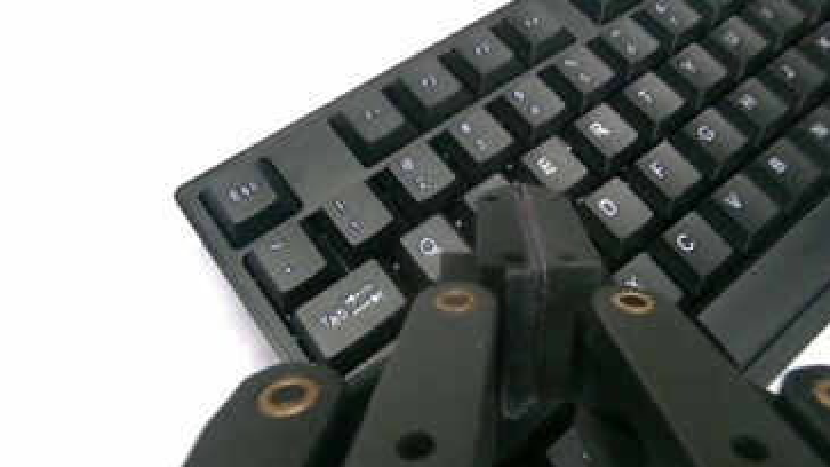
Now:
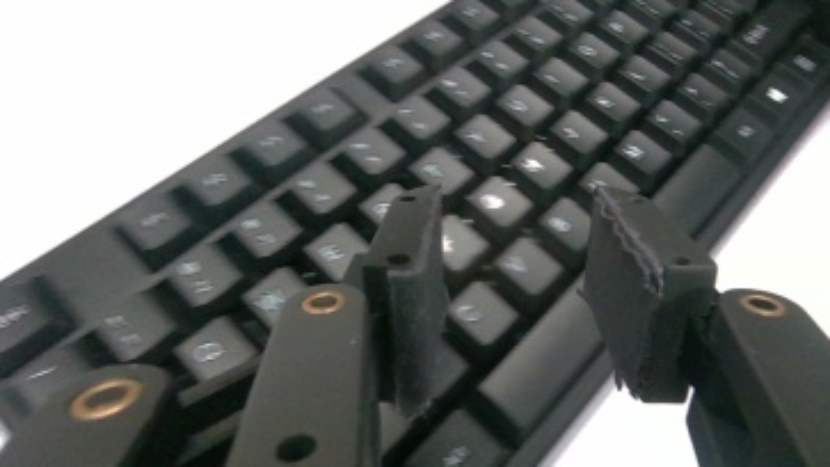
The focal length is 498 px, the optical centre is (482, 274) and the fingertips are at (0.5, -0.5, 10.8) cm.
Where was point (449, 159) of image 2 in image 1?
[661, 85]
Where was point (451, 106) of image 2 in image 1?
[660, 32]
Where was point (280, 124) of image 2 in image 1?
[489, 32]
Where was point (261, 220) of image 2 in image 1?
[474, 126]
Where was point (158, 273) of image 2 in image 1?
[375, 167]
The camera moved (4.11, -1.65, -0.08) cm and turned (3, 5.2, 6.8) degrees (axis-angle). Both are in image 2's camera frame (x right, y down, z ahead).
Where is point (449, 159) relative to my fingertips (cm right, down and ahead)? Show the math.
In image 1: (661, 85)
Lens distortion: small
Corrected for the turn = (661, 85) rotated by (-3, -5.2, -6.8) degrees = (588, 102)
Shift in x = 588 - 449 = 139 px
Pixels from centre = 588 - 482 = 106 px
Depth = (focal length × move right - pixels from centre × move ahead) / shift = (498 × 4.11 - 106 × (-0.08)) / 139 = (2046.78 - (-8.48)) / 139 = 2055.26 / 139 = 14.8 cm
Right of the camera = (x - centre x) × depth / focal length = (449 - 482) × 14.8 / 498 = -1.0 cm
Down from the camera = (y - centre y) × depth / focal length = (159 - 274) × 14.8 / 498 = -3.4 cm
Offset = (right, down, depth) - fingertips = (-1.0, -3.4, 14.8) - (0.5, -0.5, 10.8) = (-1.5, -2.9, 4.0) cm
Between the fingers? no
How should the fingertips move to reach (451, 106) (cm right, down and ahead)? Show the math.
In image 1: (660, 32)
Lens distortion: small
Corrected for the turn = (660, 32) rotated by (-3, -5.2, -6.8) degrees = (580, 53)
Shift in x = 580 - 451 = 129 px
Pixels from centre = 580 - 482 = 98 px
Depth = (focal length × move right - pixels from centre × move ahead) / shift = (498 × 4.11 - 98 × (-0.08)) / 129 = (2046.78 - (-7.84)) / 129 = 2054.62 / 129 = 15.9 cm
Right of the camera = (x - centre x) × depth / focal length = (451 - 482) × 15.9 / 498 = -1.0 cm
Down from the camera = (y - centre y) × depth / focal length = (106 - 274) × 15.9 / 498 = -5.4 cm
Offset = (right, down, depth) - fingertips = (-1.0, -5.4, 15.9) - (0.5, -0.5, 10.8) = (-1.5, -4.9, 5.1) cm
Between the fingers? no
